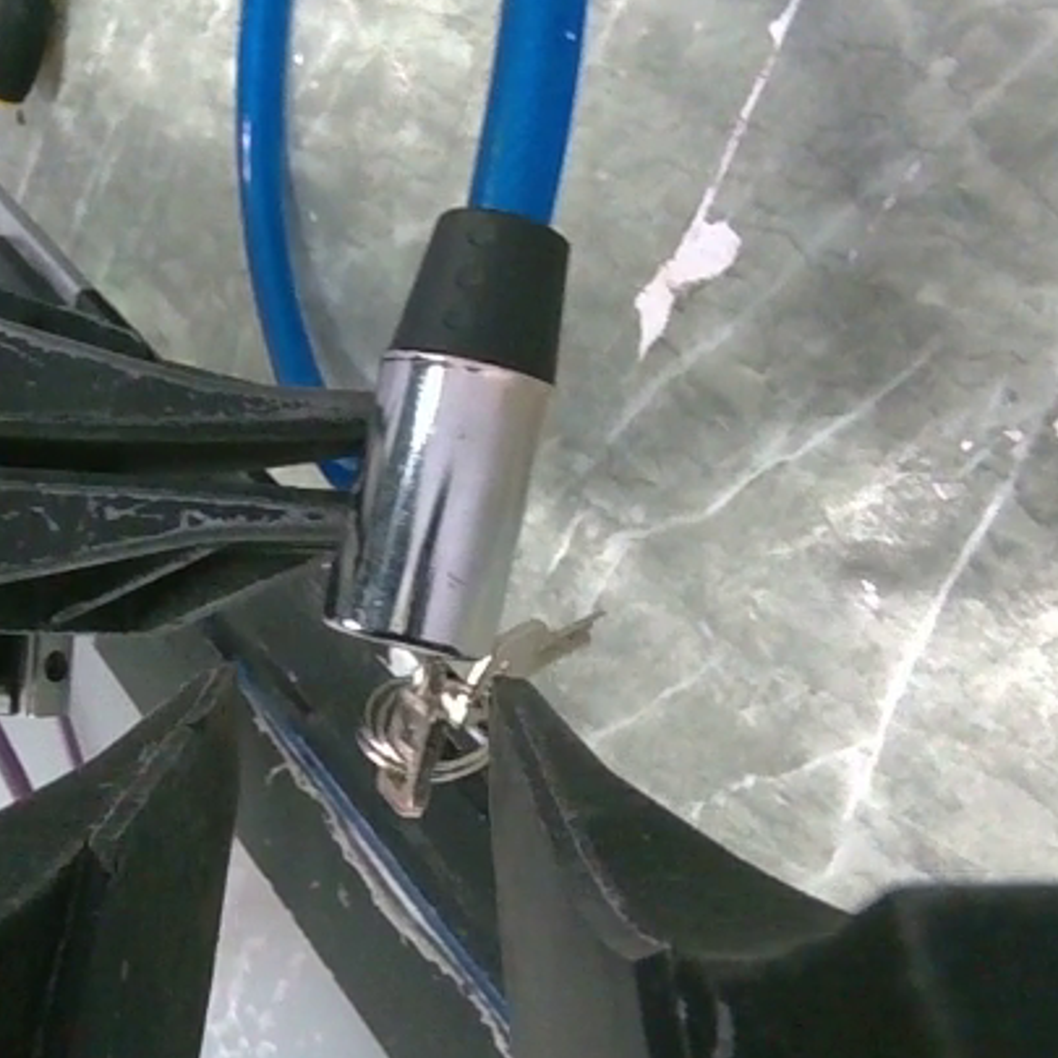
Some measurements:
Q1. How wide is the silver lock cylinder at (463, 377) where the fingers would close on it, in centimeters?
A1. ~2.2 cm

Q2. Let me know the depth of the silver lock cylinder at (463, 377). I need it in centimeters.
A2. ~14.9 cm

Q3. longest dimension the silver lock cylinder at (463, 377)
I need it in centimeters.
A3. ~5.9 cm

